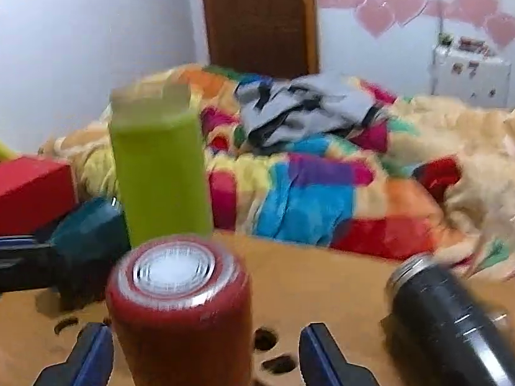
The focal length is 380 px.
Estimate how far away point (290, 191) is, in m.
0.572
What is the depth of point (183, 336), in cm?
13.7
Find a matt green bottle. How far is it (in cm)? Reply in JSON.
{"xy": [157, 144], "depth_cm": 22.9}
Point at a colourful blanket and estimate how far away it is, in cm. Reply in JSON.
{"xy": [450, 180], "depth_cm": 54.4}
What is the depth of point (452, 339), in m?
0.192
